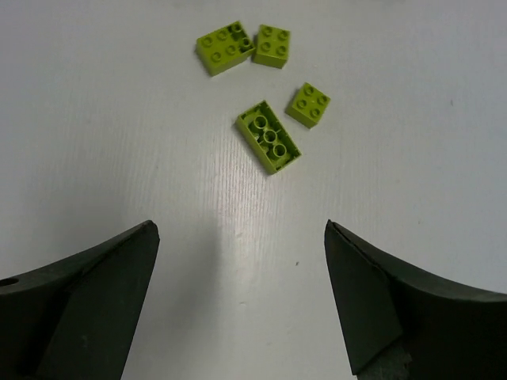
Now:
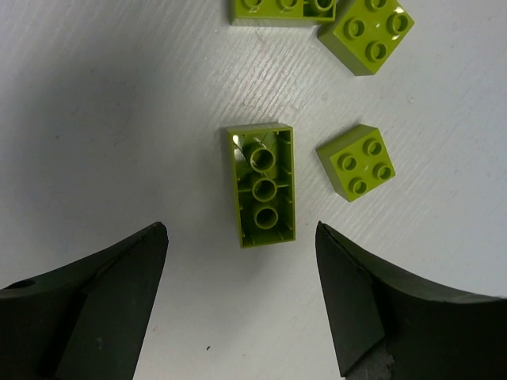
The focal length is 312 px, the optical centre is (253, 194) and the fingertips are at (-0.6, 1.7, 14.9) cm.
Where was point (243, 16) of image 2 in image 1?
[216, 66]
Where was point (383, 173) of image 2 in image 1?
[323, 100]
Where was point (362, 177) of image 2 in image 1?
[314, 106]
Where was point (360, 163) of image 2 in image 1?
[308, 100]
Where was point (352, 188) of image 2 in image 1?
[313, 115]
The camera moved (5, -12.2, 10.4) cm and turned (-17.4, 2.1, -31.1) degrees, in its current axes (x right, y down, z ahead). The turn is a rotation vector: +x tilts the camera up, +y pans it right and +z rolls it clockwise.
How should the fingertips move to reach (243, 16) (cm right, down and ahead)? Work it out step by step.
Match in image 1: (216, 66)
Lens distortion: small
Corrected for the turn = (216, 66) rotated by (17.4, -2.1, 31.1) degrees = (311, -65)
Disparity in y = -65 - 16 = -81 px
Pixels from centre = -65 - 194 = -259 px
Depth = (focal length · move down - pixels from centre · move ahead) / disparity = (312 · (-12.2) - (-259) · 10.4) / (-81) = (-3806.4 - (-2693.6)) / (-81) = -1112.8 / (-81) = 13.7 cm
Right of the camera = (x - centre x) · depth / focal length = (243 - 253) · 13.7 / 312 = -0.4 cm
Down from the camera = (y - centre y) · depth / focal length = (16 - 194) · 13.7 / 312 = -7.8 cm
Offset = (right, down, depth) - fingertips = (-0.4, -7.8, 13.7) - (-0.6, 1.7, 14.9) = (0.2, -9.5, -1.2) cm
Would the fingertips close on that exact spot? no
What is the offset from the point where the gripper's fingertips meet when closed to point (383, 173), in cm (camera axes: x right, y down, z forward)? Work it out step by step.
Match in image 1: (323, 100)
Lens distortion: small
Corrected for the turn = (323, 100) rotated by (17.4, -2.1, 31.1) degrees = (389, 46)
Disparity in y = 46 - 173 = -127 px
Pixels from centre = 46 - 194 = -148 px
Depth = (focal length · move down - pixels from centre · move ahead) / disparity = (312 · (-12.2) - (-148) · 10.4) / (-127) = (-3806.4 - (-1539.2)) / (-127) = -2267.2 / (-127) = 17.9 cm
Right of the camera = (x - centre x) · depth / focal length = (383 - 253) · 17.9 / 312 = 7.5 cm
Down from the camera = (y - centre y) · depth / focal length = (173 - 194) · 17.9 / 312 = -1.2 cm
Offset = (right, down, depth) - fingertips = (7.5, -1.2, 17.9) - (-0.6, 1.7, 14.9) = (8.1, -2.9, 3.0) cm
Would the fingertips close on that exact spot? no
